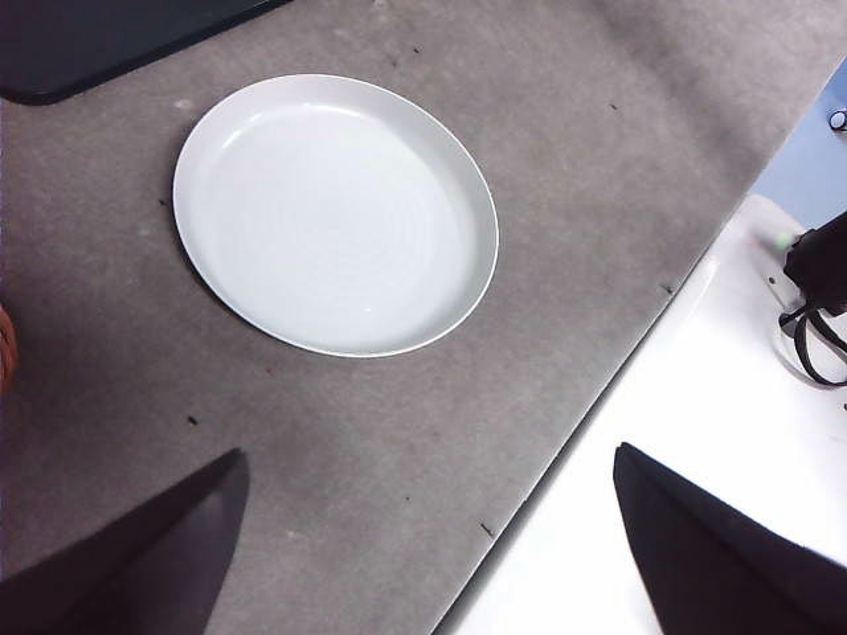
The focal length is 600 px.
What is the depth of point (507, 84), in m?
0.46
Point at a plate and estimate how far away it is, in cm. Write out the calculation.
Location: (336, 211)
Opposite edges: (186, 141), (484, 290)
Apparent span = √((484 − 186)² + (290 − 141)²) = 333 px
True span ≈ 18.7 cm
Depth = focal length × true span / apparent span = 600 × 18.7 / 333 = 33.7 cm
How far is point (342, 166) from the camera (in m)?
0.37
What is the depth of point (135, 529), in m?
0.09
